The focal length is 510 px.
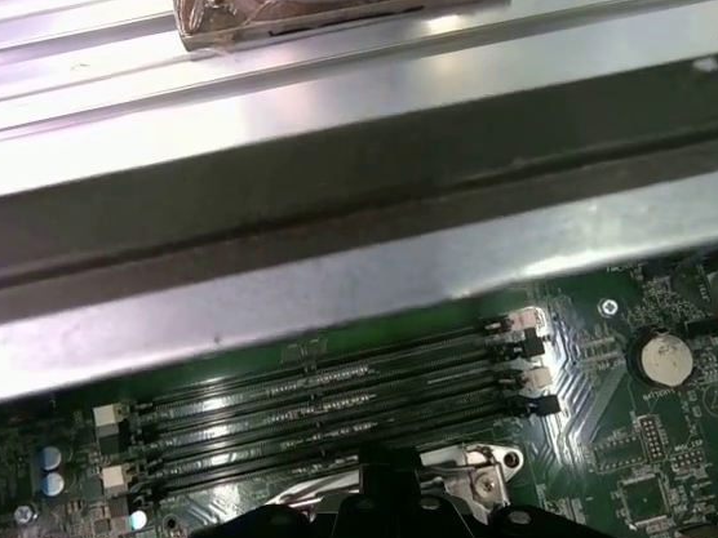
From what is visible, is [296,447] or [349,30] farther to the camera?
[349,30]

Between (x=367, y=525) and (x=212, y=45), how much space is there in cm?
22.1

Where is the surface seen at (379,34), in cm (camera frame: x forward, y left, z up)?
(24.6, -1.0, 11.3)

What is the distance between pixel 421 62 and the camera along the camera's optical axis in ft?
0.804

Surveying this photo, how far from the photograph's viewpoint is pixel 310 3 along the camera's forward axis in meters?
0.238

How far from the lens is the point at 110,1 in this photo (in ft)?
0.804

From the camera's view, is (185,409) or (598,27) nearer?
(185,409)

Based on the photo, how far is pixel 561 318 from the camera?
20.1 centimetres

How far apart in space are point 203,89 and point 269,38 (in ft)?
0.132

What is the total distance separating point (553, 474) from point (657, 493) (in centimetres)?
4.1

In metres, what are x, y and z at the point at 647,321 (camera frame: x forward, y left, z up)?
(0.202, -0.115, -0.021)

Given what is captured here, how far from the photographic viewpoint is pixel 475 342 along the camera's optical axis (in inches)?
7.72

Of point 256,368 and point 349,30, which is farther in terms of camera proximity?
point 349,30

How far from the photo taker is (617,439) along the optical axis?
19.4cm

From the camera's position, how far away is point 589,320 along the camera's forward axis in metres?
0.201

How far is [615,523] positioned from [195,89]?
0.255 metres

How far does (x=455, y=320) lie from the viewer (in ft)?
0.649

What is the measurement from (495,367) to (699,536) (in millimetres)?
95

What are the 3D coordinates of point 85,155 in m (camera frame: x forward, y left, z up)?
(0.229, 0.123, 0.051)

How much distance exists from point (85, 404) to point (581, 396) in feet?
0.624

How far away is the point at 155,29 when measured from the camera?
0.797 feet
